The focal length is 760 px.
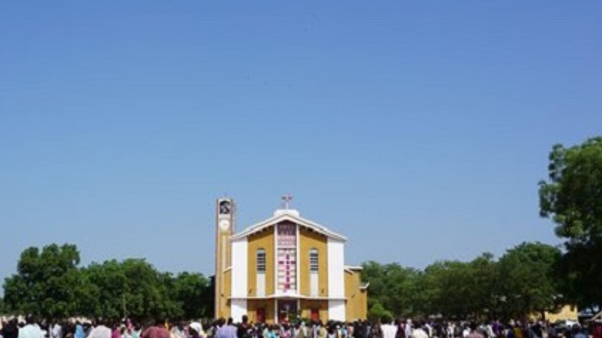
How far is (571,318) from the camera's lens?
261 ft

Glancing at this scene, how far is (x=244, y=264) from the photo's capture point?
5815 cm

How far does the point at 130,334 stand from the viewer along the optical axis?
2394 cm

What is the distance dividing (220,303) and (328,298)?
8.38 metres

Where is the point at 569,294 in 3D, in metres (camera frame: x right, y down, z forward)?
(13.00, 6.09, 37.01)

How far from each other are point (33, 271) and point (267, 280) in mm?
32861

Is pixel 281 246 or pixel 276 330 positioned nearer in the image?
pixel 276 330

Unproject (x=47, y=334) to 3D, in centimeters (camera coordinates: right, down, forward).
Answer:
(-705, 461, 2071)

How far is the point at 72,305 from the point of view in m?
77.1

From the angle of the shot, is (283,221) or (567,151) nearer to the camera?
(567,151)

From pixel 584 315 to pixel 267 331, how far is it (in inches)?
1896

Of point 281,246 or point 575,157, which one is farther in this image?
point 281,246

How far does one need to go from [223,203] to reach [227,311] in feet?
30.9

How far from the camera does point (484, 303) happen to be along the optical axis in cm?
6087

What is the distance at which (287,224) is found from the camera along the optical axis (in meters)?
58.7

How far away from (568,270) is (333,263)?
27.8 meters

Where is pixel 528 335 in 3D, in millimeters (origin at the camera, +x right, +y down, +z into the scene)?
(9333, 6865, 31294)

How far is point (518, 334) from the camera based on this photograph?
99.8 feet

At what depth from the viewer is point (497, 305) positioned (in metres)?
60.4

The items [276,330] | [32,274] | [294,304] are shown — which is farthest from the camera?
[32,274]

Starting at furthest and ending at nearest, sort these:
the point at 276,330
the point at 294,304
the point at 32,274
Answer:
the point at 32,274
the point at 294,304
the point at 276,330

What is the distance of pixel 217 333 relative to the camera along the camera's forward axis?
17595 mm

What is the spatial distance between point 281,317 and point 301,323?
79.2ft
